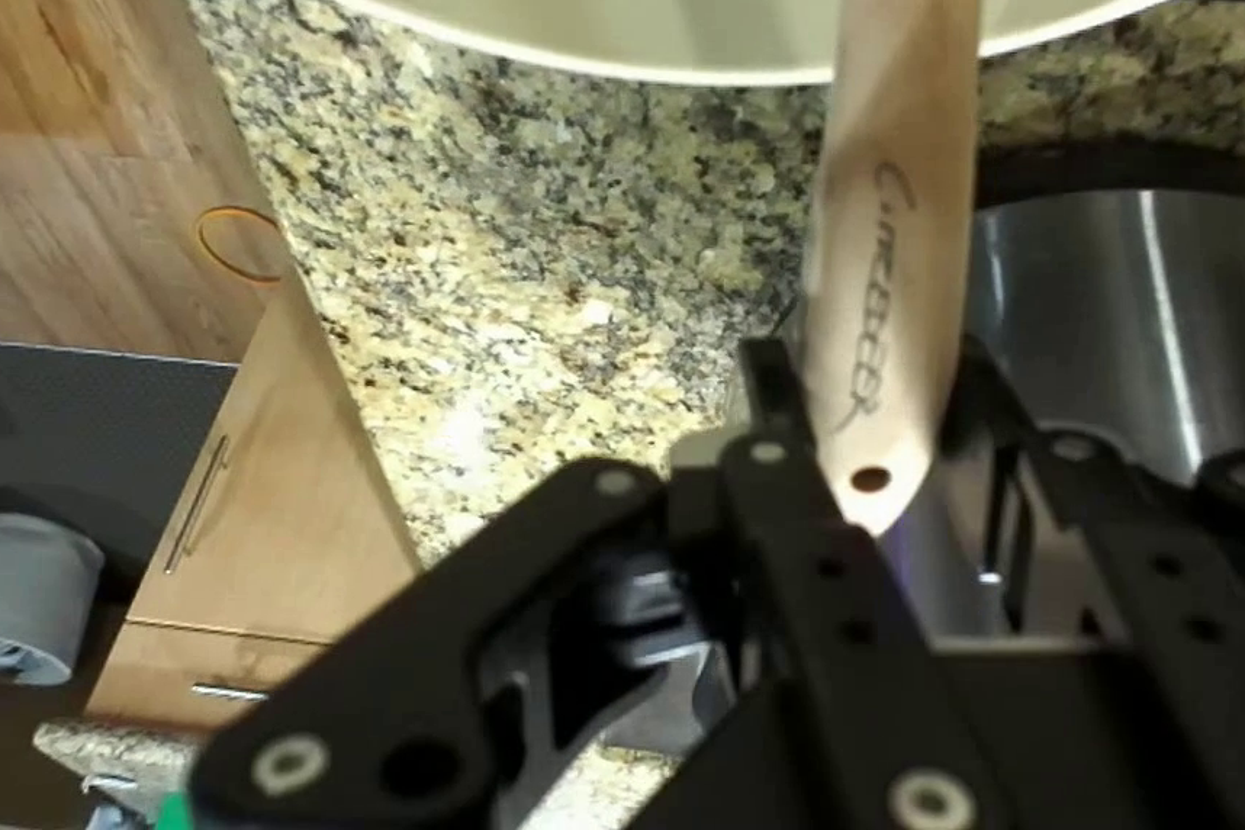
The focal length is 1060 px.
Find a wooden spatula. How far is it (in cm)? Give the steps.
Position in the image: (897, 171)
Endpoints: (823, 149), (975, 162)
Size in pixels = sqrt((975 - 823)^2 + (162 - 149)^2) = 153 px
Real size ≈ 2.1 cm
Distance from the camera = focal length * real size / size in pixels = 1060 * 2.1 / 153 = 14.5 cm
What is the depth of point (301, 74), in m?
0.370
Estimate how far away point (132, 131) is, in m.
1.689
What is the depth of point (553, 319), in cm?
46.6
